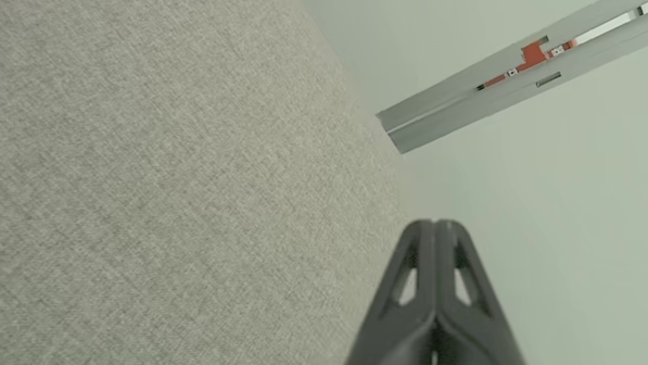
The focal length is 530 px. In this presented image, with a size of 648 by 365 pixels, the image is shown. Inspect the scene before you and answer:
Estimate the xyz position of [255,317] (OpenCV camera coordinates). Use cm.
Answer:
(-2.9, 5.8, 23.2)

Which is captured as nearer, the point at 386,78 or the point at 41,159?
the point at 41,159

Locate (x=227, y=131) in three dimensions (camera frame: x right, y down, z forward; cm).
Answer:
(-4.5, -2.4, 26.7)

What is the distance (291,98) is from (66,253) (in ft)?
0.58

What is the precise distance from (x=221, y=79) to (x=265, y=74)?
41mm

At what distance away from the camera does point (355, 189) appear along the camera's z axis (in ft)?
1.13

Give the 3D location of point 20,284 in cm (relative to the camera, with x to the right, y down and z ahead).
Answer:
(-8.9, 3.0, 17.1)

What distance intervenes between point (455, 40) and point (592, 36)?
178 mm

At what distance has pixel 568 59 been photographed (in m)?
0.67

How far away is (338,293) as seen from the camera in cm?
28.3

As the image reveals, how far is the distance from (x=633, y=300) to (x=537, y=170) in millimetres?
298

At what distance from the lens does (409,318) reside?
0.261 ft

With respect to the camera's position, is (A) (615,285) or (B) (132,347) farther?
(A) (615,285)

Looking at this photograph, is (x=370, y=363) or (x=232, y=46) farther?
(x=232, y=46)

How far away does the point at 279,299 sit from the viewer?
0.812 feet

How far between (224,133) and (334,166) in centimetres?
8.9

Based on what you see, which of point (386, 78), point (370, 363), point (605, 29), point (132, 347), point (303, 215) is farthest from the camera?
point (386, 78)

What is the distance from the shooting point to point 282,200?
0.28m

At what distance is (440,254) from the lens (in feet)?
0.30

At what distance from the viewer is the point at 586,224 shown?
769 millimetres

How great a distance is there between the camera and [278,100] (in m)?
0.32

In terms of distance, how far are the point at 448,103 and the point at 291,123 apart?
0.48 m

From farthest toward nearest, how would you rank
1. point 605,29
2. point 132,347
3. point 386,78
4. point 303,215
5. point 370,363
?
point 386,78 → point 605,29 → point 303,215 → point 132,347 → point 370,363
